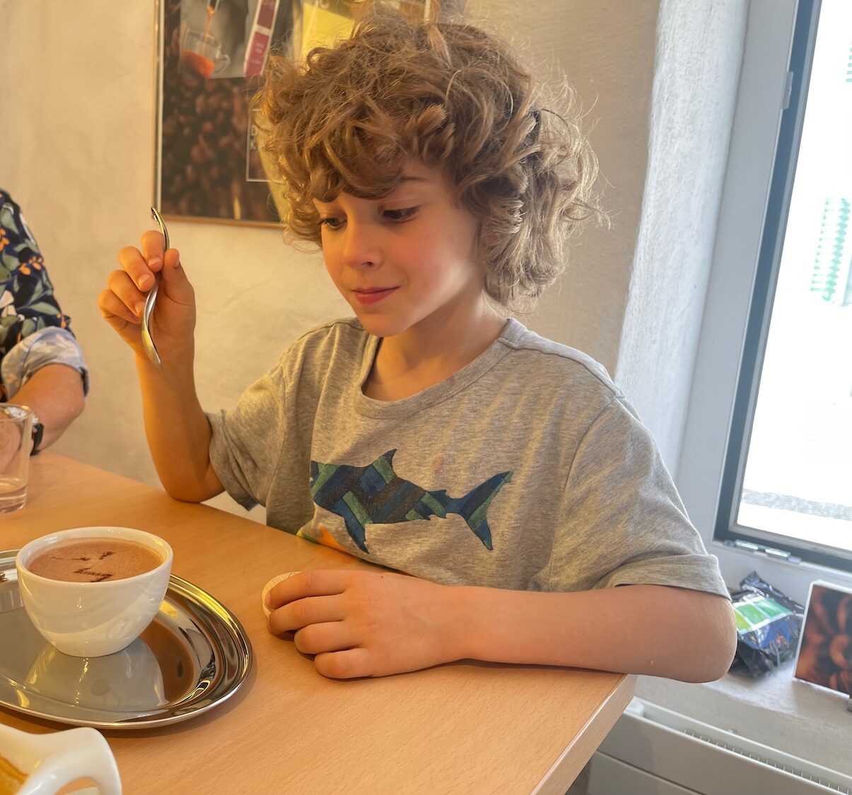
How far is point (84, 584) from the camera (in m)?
0.51
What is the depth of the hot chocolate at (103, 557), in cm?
55.2
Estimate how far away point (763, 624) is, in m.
1.30
